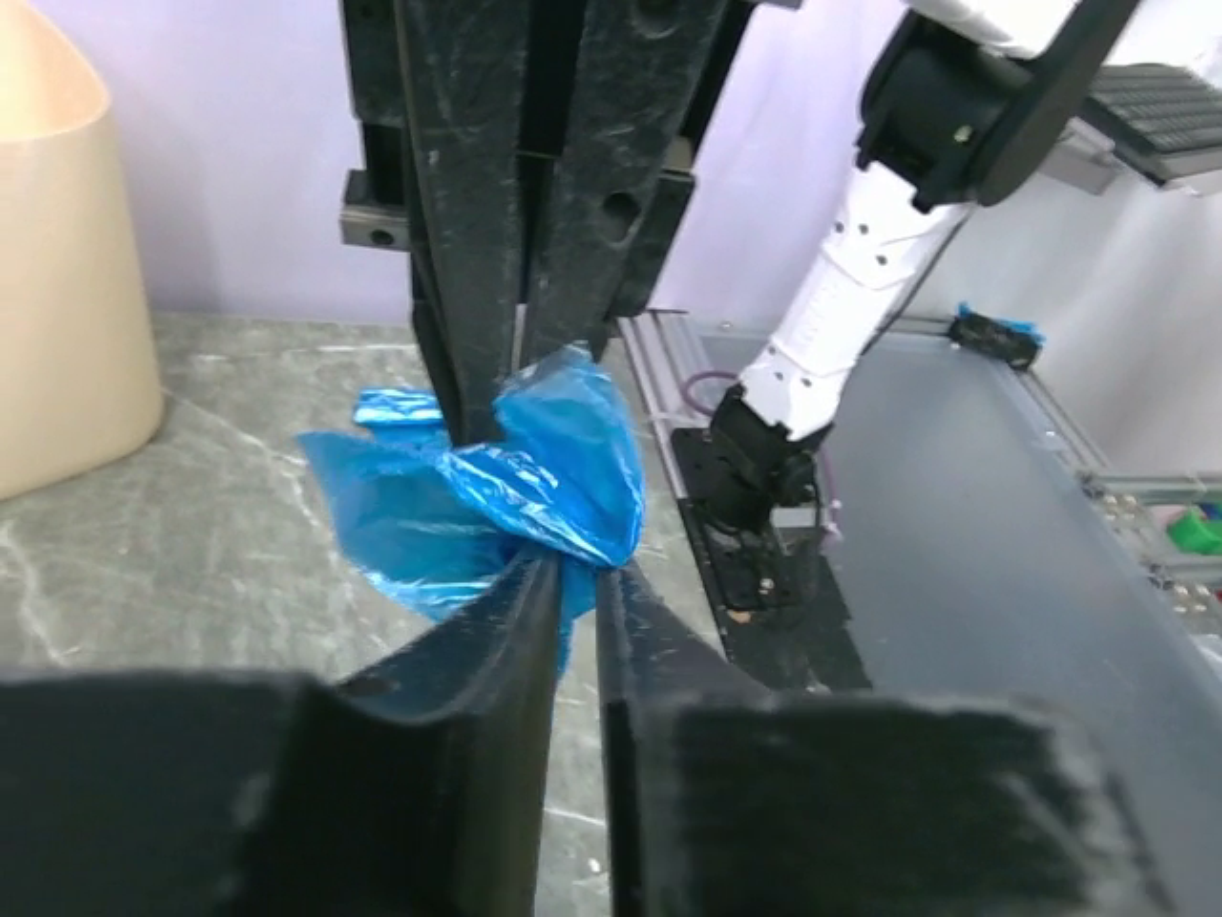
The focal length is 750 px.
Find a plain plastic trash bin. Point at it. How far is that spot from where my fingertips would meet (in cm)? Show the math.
Where the fingertips would meet: pixel (578, 552), depth ≈ 14.9 cm
Plain plastic trash bin: pixel (79, 358), depth ≈ 48.4 cm
Forward = object depth − fingertip depth = 48.4 − 14.9 = 33.5 cm
Right of the fingertips ≈ -34.1 cm
Down from the fingertips ≈ -8.6 cm
Straight-line distance = √(forward² + right² + down²) = √(33.5² + (-34.1)² + (-8.6)²) = 48.6 cm
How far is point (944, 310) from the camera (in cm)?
100.9
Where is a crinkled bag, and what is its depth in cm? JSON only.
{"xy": [430, 516], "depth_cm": 15.0}
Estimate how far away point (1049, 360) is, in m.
1.125
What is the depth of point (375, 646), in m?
0.524
